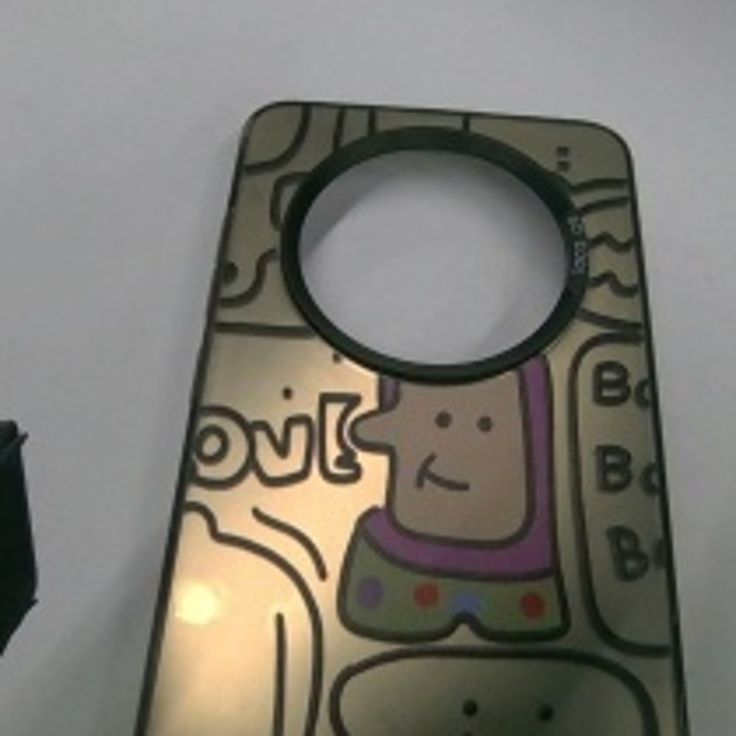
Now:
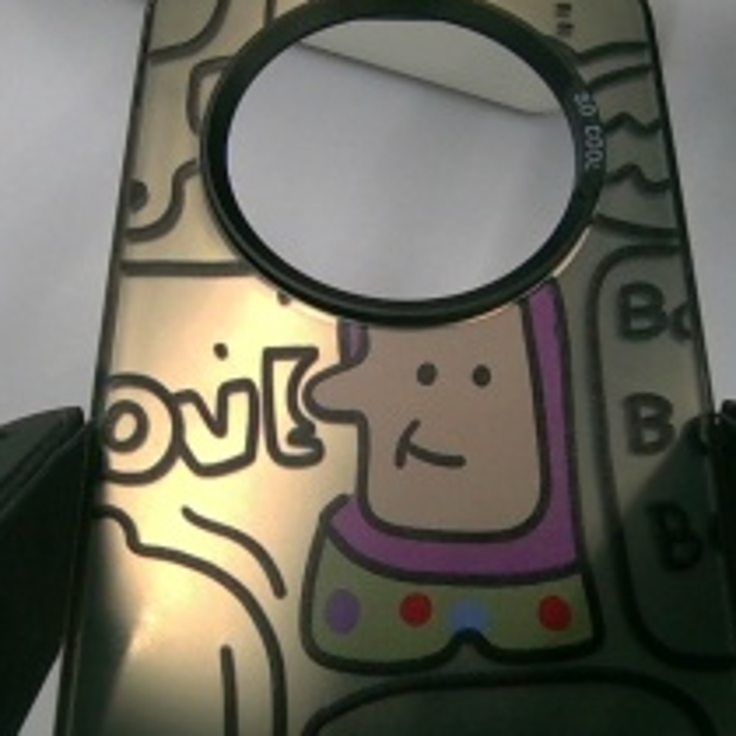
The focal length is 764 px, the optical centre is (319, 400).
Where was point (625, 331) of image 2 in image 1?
moved
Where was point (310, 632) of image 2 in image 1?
moved
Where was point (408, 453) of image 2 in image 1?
moved
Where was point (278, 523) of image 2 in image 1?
moved
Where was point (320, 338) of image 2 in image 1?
moved
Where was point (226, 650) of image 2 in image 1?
moved
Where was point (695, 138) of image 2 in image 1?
out of view
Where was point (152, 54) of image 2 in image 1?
moved
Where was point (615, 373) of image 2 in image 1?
moved
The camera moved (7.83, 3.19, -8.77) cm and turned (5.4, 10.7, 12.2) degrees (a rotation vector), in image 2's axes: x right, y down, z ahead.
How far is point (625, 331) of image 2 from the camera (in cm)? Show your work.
Match in image 1: it moved, so can't triangulate
Depth by eye: about 9.0 cm
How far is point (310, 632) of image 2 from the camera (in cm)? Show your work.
Match in image 1: it moved, so can't triangulate
Depth by eye: about 7.9 cm
